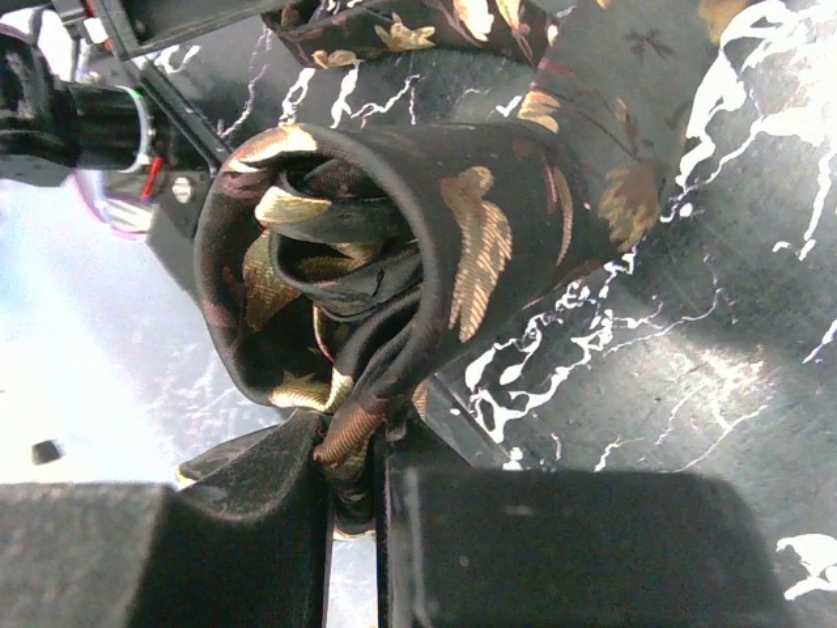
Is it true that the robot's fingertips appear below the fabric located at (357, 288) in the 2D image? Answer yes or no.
yes
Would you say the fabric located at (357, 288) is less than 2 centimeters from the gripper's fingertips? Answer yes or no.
no
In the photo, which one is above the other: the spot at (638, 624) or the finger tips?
the finger tips
